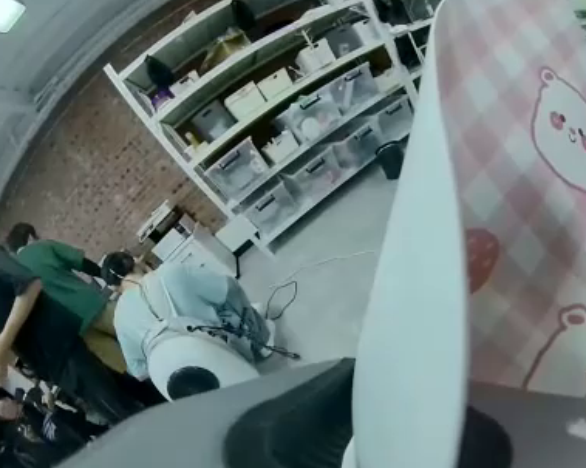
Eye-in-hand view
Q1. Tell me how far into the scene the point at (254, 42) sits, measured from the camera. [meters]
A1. Its depth is about 1.62m.

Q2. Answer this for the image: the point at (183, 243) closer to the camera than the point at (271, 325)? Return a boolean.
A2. False

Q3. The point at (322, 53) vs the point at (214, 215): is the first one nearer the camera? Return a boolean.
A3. True

